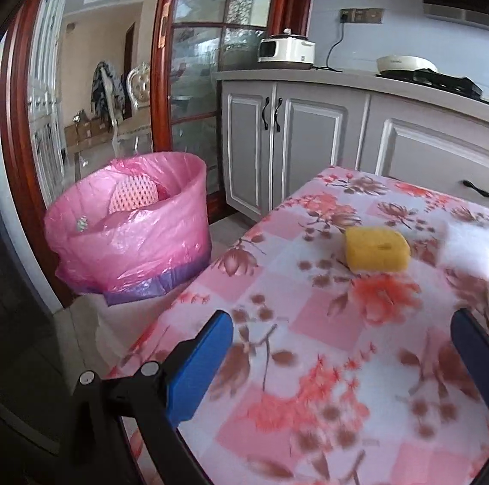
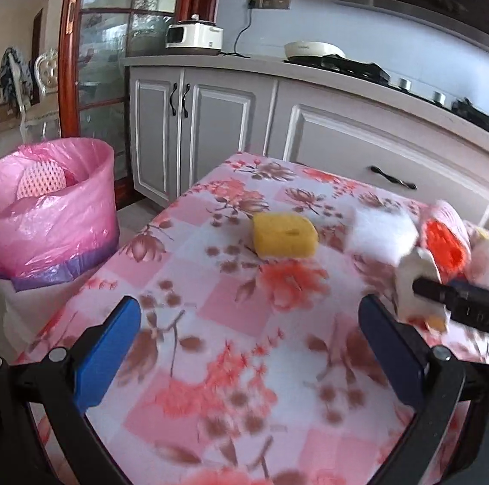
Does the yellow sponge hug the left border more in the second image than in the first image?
Yes.
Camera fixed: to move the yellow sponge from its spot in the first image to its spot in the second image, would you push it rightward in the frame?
No.
